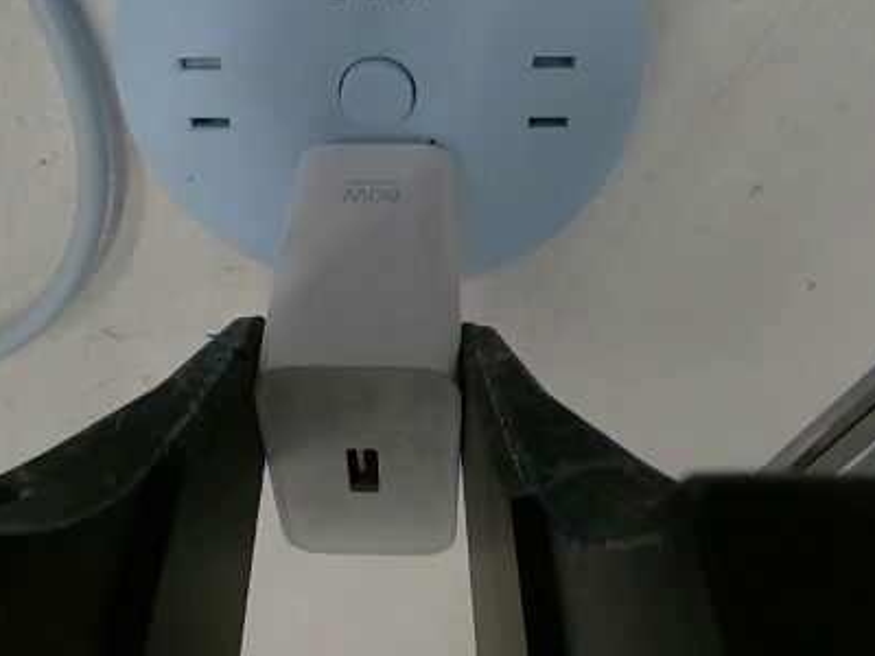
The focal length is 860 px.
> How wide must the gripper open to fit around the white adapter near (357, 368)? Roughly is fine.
Approximately 3 centimeters.
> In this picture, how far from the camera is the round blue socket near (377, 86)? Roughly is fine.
Looks like 16 centimeters.
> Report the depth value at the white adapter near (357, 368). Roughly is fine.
Maybe 13 centimeters.
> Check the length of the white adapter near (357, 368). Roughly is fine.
Maybe 7 centimeters.
